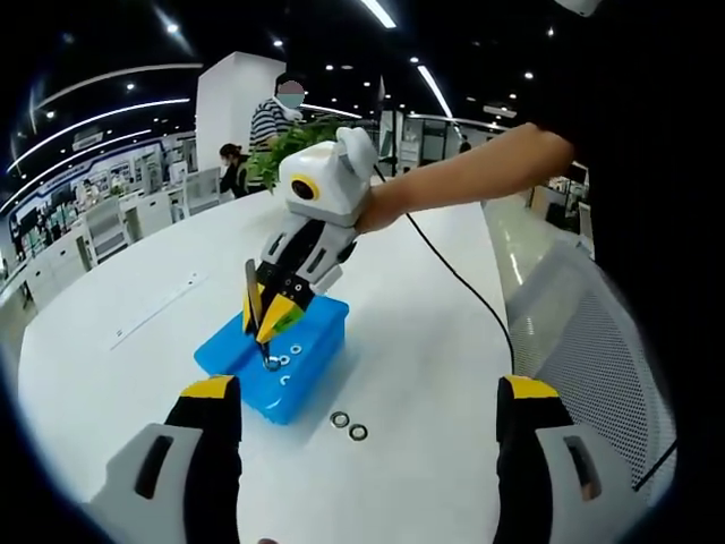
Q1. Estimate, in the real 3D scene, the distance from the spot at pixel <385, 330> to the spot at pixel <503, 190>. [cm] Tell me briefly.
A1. From the spot at pixel <385, 330> to the spot at pixel <503, 190> it is 24.3cm.

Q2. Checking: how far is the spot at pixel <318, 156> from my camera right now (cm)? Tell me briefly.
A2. From the lens, the spot at pixel <318, 156> is about 17.2cm away.

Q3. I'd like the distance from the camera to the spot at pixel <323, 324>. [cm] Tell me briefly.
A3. The spot at pixel <323, 324> is at a depth of 32.1cm.

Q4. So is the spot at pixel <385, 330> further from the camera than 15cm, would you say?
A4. Yep.

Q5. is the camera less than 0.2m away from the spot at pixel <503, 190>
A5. Nope.

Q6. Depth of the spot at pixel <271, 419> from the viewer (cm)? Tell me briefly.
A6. Looking through the camera, the spot at pixel <271, 419> is about 18.5cm away.

